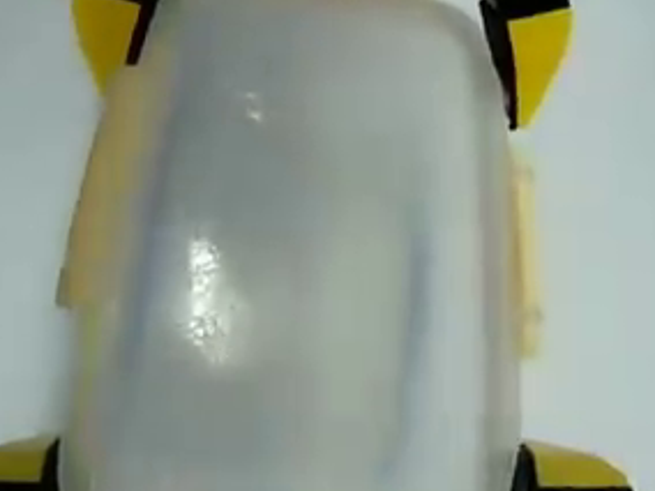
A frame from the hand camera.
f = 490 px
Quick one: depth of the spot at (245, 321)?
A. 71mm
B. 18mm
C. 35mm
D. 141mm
D
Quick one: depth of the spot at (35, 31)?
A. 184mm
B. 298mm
A
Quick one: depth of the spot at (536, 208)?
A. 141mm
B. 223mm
B
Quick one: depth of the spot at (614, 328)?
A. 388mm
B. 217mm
B
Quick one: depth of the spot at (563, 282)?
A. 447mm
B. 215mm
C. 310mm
B
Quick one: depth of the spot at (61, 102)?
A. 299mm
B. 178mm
B
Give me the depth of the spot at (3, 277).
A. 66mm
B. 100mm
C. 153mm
C
